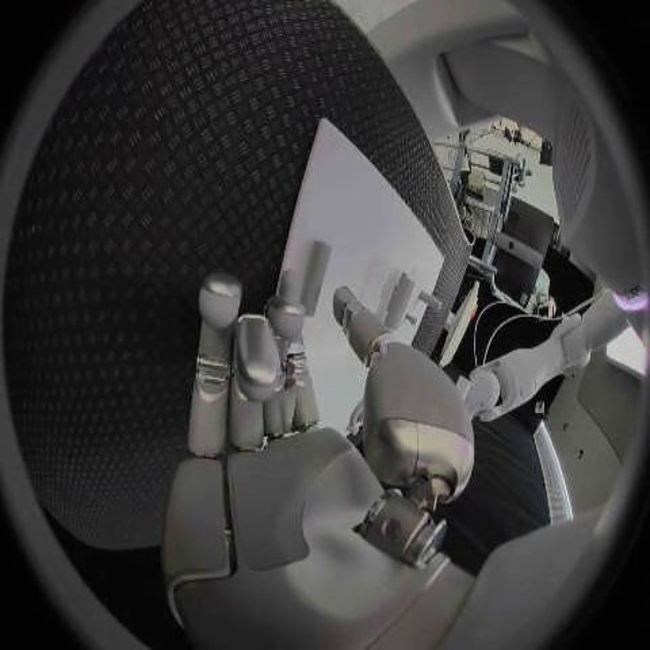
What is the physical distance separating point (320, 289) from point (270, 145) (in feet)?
0.306

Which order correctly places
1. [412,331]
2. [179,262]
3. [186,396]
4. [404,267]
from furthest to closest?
[412,331]
[404,267]
[186,396]
[179,262]

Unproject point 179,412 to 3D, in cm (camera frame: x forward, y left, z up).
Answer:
(12.7, 12.9, -6.5)

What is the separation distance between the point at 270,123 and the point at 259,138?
12mm

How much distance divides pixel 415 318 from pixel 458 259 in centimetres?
35.3

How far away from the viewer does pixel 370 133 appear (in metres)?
0.129

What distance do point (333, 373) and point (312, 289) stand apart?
0.406ft

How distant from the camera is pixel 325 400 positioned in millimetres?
252

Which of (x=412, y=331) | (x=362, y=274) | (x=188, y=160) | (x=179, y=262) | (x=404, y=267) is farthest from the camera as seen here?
(x=412, y=331)

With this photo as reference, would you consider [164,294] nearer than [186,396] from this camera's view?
Yes

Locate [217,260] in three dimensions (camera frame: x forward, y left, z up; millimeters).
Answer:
(108, 70, 34)

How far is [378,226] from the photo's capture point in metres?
0.181

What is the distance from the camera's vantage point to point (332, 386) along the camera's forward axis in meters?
0.248

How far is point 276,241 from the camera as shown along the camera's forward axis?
0.127 meters

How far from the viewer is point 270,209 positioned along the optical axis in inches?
4.51

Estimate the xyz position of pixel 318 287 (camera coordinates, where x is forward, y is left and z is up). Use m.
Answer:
(0.142, 0.001, 0.023)

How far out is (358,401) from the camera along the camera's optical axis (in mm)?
340

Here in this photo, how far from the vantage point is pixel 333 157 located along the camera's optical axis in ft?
0.394

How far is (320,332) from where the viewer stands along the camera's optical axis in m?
0.190

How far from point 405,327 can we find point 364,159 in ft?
0.864

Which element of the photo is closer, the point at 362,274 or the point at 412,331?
the point at 362,274

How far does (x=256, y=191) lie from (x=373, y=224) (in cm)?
12.1

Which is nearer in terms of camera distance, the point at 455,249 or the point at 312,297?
the point at 312,297
